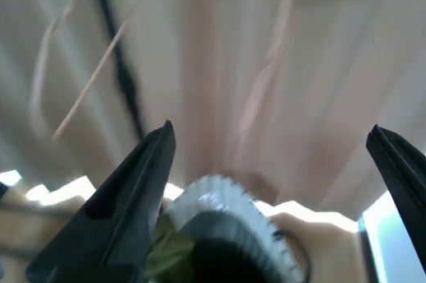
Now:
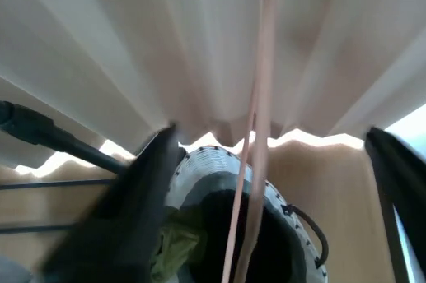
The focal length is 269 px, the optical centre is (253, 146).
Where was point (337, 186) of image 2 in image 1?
[326, 264]
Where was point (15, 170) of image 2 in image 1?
[25, 196]
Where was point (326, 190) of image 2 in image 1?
[315, 266]
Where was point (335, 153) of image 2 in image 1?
[325, 231]
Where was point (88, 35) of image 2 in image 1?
[152, 74]
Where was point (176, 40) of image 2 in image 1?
[210, 90]
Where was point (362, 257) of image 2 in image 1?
out of view
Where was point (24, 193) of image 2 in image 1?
[24, 218]
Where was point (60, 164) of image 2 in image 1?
[69, 197]
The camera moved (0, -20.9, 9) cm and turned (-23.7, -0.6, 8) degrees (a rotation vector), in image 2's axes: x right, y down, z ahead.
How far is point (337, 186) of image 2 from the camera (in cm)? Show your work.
Match in image 1: (326, 264)
Lens distortion: small
Corrected for the turn = (326, 264) rotated by (23.7, 0.6, -8) degrees = (330, 136)
Shift in y = 136 - 186 = -50 px
Pixels from centre = 136 - 146 = -10 px
Depth = (focal length * move down - pixels from centre * move ahead) / shift = (269 * (-20.9) - (-10) * 9) / (-50) = (-5622.1 - (-90)) / (-50) = -5532.1 / (-50) = 110.6 cm
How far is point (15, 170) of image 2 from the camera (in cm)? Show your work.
Match in image 1: (25, 196)
Lens distortion: small
Corrected for the turn = (25, 196) rotated by (23.7, 0.6, -8) degrees = (34, 114)
Shift in y = 114 - 170 = -56 px
Pixels from centre = 114 - 146 = -32 px
Depth = (focal length * move down - pixels from centre * move ahead) / shift = (269 * (-20.9) - (-32) * 9) / (-56) = (-5622.1 - (-288)) / (-56) = -5334.1 / (-56) = 95.3 cm
